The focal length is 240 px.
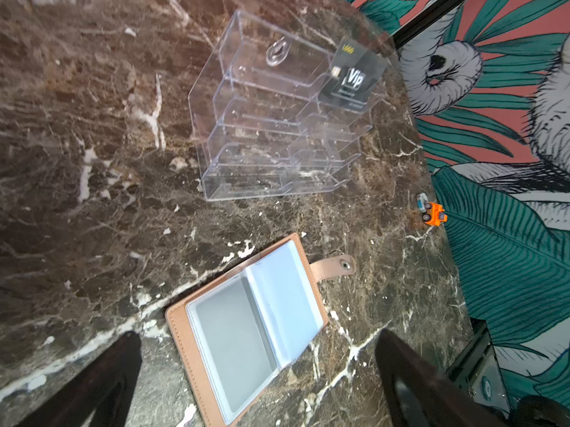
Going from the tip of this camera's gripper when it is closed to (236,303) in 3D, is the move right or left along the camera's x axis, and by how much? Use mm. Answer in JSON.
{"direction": "left", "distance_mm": 32}

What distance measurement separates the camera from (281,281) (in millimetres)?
247

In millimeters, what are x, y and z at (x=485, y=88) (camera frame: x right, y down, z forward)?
(460, -273, 612)

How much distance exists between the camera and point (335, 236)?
0.337 m

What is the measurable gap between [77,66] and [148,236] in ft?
0.451

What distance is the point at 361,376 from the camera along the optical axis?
0.313m

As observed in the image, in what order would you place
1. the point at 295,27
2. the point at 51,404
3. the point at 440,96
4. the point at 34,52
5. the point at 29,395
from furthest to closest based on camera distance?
1. the point at 440,96
2. the point at 295,27
3. the point at 34,52
4. the point at 29,395
5. the point at 51,404

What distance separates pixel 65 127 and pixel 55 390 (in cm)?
16.2

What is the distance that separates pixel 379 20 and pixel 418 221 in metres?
0.513

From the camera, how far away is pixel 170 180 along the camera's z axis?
7.87 inches

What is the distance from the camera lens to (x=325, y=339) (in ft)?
0.938

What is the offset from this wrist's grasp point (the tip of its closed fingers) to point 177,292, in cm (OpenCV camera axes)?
(-7.6, 1.2, 9.2)

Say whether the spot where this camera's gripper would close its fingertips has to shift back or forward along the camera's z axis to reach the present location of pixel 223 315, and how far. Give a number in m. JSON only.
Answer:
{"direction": "forward", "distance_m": 0.105}

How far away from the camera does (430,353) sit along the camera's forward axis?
1.442 feet

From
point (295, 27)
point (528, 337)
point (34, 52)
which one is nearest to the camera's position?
point (34, 52)

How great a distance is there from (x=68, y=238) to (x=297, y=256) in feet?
0.667

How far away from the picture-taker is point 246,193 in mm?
252

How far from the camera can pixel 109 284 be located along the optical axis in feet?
0.516

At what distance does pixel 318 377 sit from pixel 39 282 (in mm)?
262

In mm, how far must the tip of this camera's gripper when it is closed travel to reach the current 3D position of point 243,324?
126

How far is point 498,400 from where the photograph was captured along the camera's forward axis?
0.581 metres

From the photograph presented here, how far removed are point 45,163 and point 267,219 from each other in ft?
0.621

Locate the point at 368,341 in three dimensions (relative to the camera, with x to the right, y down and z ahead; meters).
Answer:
(0.108, 0.158, 0.337)

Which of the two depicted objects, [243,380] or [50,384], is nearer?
[50,384]

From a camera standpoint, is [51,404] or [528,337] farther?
[528,337]

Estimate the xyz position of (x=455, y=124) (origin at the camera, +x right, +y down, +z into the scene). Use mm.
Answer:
(424, -211, 655)

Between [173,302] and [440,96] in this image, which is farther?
[440,96]
